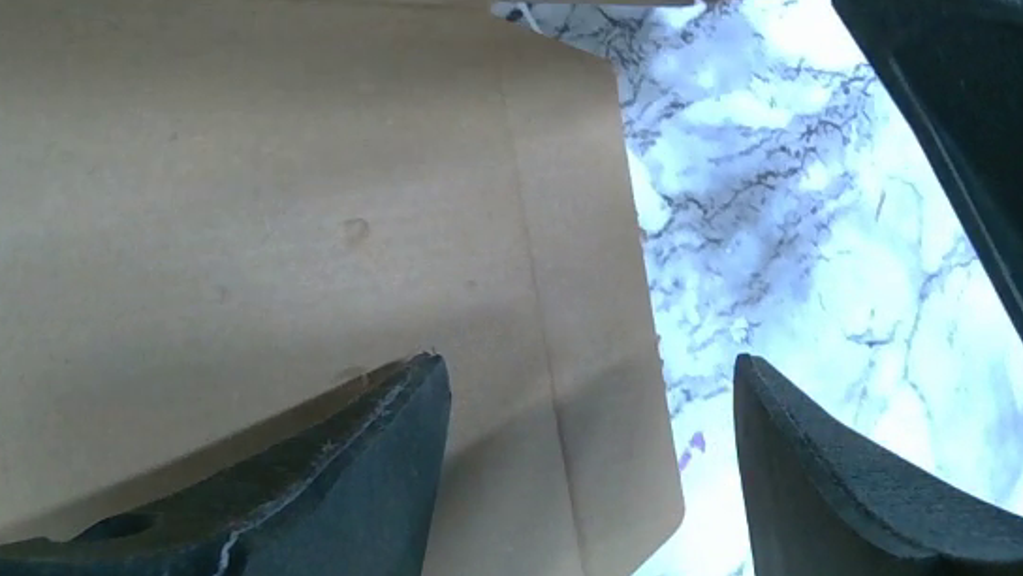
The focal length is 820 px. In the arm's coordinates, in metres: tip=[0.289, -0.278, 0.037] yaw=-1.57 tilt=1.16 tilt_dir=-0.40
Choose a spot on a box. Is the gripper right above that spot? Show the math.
Box: at (217, 174)
Going straight down, the gripper lands at: (509, 373)
Offset right in the image ≈ -0.059 m
Offset up in the image ≈ 0.032 m
Image right, in the arm's axes = (cos(yaw), sin(yaw)) = (cos(-1.57), sin(-1.57)) = (0.001, -1.000)
Image up, in the arm's axes = (-sin(yaw), cos(yaw)) = (1.000, 0.001)
Move = offset right × image right + offset up × image up = -0.059 × (0.001, -1.000) + 0.032 × (1.000, 0.001) = (0.032, 0.059) m
Goal = tip + move = (0.289, -0.278) + (0.032, 0.059) = (0.321, -0.219) m
Distance to move = √(0.032² + 0.059²) = 0.067 m
Lined up (within 0.02 m)? 0.067 ≥ 0.02, so no
